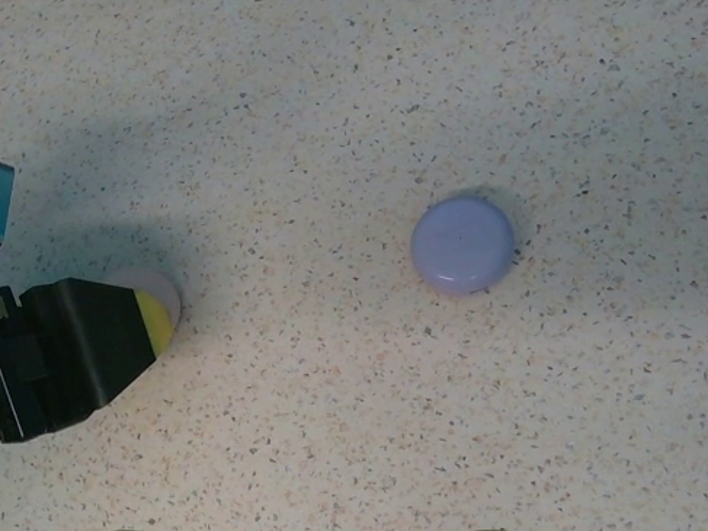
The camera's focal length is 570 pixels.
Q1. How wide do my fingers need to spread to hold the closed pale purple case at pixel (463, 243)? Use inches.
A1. 1.9 in

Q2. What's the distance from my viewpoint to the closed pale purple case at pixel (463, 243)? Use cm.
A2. 27.2 cm

